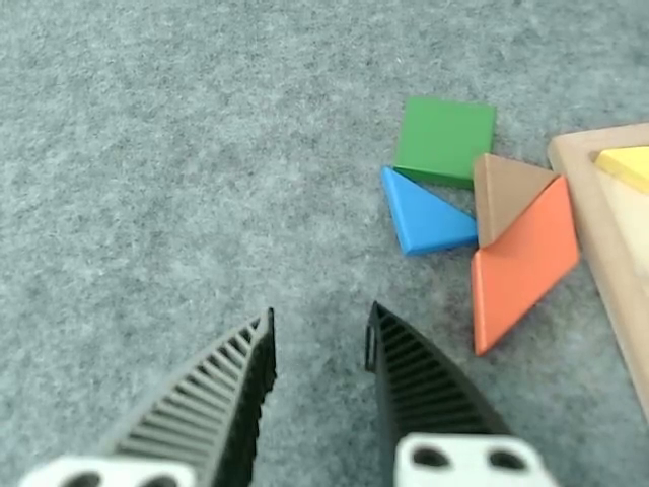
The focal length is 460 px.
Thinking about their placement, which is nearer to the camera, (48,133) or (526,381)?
(526,381)

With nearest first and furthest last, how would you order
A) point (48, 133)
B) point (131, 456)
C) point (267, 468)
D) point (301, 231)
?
point (131, 456) → point (267, 468) → point (301, 231) → point (48, 133)

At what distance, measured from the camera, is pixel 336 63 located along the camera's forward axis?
192mm

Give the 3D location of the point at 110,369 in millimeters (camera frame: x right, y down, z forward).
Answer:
(-67, 43, 151)

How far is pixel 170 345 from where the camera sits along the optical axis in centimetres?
15.3

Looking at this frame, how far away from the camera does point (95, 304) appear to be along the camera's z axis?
0.159m

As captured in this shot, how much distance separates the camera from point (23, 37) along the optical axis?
215 mm

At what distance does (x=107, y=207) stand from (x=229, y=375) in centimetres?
10.1

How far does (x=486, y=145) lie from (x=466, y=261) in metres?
0.043

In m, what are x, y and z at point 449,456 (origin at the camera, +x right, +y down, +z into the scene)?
(0.021, 0.034, 0.072)

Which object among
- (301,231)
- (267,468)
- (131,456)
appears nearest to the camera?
(131,456)

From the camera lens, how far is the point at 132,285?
0.516 ft

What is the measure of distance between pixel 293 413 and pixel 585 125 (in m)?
0.155

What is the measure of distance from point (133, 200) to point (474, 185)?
125mm

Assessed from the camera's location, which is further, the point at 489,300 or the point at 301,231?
the point at 301,231

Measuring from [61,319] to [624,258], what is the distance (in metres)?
0.188

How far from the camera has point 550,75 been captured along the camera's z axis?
0.629 feet

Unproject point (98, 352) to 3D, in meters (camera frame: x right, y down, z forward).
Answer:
(-0.071, 0.038, 0.153)

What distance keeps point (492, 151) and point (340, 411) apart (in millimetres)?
110

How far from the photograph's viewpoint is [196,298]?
15.4cm

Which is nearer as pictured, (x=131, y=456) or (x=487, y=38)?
(x=131, y=456)

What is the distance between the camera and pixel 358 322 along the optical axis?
151 millimetres

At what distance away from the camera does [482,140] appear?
16.7 centimetres
